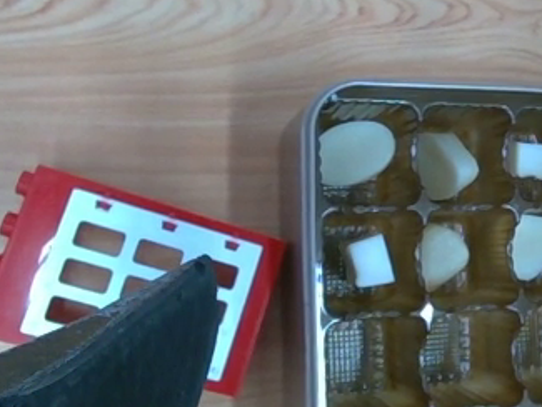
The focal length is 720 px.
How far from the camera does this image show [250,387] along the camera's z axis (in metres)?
0.323

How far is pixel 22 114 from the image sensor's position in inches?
12.50

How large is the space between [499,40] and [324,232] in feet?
0.479

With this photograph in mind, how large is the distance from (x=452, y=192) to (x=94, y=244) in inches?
5.75

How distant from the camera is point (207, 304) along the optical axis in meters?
0.149

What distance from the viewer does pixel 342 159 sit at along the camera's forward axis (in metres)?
0.311

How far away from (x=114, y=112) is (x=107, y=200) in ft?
0.169

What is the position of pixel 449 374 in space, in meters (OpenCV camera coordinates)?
(0.077, 0.074, 0.306)

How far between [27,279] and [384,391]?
142mm

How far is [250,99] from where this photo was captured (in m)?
0.331

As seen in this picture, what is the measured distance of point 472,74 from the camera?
1.140 feet

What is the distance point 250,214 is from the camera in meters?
0.328

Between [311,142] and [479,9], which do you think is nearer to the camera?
[311,142]

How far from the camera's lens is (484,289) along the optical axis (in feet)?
1.046

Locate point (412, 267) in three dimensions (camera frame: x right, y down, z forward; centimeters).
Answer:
(6.1, 2.8, 30.8)

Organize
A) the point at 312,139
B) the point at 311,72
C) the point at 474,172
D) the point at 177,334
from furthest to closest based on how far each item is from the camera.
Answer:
1. the point at 311,72
2. the point at 474,172
3. the point at 312,139
4. the point at 177,334

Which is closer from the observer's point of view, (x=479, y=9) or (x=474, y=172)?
(x=474, y=172)
